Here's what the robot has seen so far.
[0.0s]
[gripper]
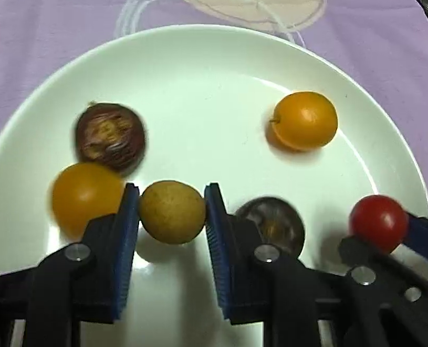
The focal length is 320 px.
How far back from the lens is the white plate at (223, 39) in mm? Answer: Approximately 189 millimeters.
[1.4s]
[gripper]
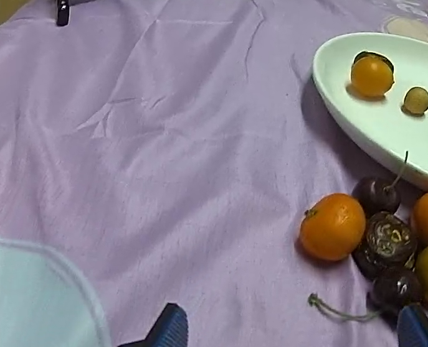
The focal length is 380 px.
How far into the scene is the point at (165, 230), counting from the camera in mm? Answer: Approximately 211 millimeters.
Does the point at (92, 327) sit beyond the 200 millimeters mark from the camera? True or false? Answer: False.
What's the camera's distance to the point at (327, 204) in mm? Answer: Approximately 192 millimeters.
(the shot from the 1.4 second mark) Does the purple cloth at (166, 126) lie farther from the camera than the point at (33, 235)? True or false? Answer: True.
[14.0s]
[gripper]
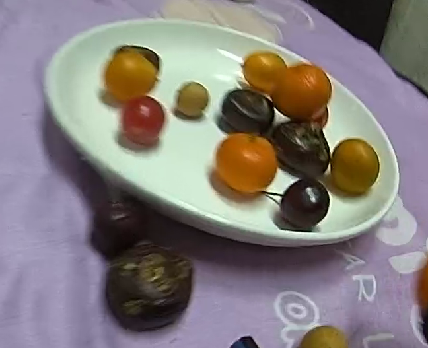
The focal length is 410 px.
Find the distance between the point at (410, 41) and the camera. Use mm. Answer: Approximately 1552 millimeters.
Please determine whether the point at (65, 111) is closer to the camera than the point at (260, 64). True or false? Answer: True.
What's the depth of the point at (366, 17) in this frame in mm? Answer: Approximately 1519 millimeters.
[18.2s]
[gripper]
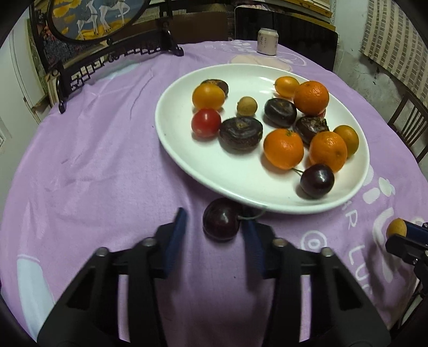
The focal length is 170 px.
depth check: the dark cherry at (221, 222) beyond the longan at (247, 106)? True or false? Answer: False.
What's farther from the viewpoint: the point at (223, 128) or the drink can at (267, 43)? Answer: The drink can at (267, 43).
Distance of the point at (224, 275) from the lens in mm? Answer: Approximately 98 millimeters.
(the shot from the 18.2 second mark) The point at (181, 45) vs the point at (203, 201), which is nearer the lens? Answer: The point at (203, 201).
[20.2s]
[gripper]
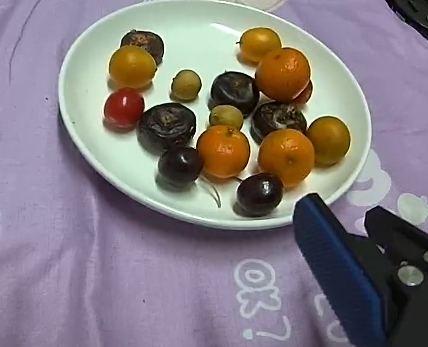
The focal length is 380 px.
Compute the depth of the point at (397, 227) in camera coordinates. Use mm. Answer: Approximately 154 millimeters.
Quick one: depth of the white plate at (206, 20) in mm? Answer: Approximately 364 millimeters.
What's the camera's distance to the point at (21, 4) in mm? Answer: Approximately 352 millimeters.
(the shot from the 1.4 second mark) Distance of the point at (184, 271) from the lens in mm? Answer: Approximately 193 millimeters.
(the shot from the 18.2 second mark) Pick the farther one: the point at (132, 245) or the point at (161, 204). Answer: The point at (161, 204).
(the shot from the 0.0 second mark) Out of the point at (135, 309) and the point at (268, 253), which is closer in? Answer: The point at (268, 253).
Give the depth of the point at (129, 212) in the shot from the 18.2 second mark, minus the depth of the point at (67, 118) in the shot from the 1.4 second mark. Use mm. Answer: -170 millimeters.
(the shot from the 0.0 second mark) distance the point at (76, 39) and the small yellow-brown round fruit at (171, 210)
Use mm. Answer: Approximately 159 millimeters.
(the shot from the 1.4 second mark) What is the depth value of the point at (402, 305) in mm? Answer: Approximately 161 millimeters.
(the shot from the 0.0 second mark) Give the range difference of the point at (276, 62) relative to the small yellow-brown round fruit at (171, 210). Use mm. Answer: Approximately 87 millimeters.
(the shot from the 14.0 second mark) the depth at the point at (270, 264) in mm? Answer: Approximately 220 millimeters.
